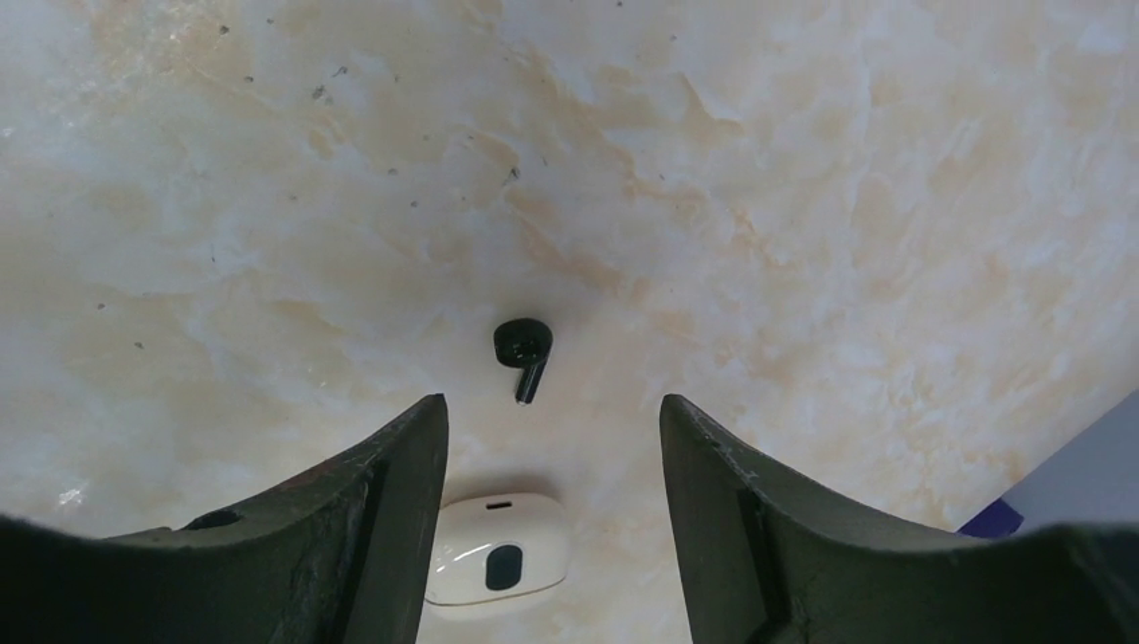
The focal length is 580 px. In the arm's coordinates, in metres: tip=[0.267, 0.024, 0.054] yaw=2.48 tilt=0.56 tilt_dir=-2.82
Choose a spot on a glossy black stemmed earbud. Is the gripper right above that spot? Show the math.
Glossy black stemmed earbud: pixel (521, 352)
Going straight down, the gripper lands at: (520, 352)
Offset right in the picture ≈ 0.001 m
Offset up in the picture ≈ -0.001 m
Picture right, in the arm's axes = (cos(yaw), sin(yaw)) = (cos(2.48), sin(2.48)) = (-0.789, 0.614)
Picture up, in the arm's axes = (-sin(yaw), cos(yaw)) = (-0.614, -0.789)
Move = offset right × picture right + offset up × picture up = 0.001 × (-0.789, 0.614) + (-0.001) × (-0.614, -0.789) = (0.000, 0.001) m
Target = tip + move = (0.267, 0.024) + (0.000, 0.001) = (0.267, 0.025) m
Length of the move = √(0.000² + 0.001²) = 0.001 m
Lined up (within 0.02 m)? 0.001 < 0.02, so yes
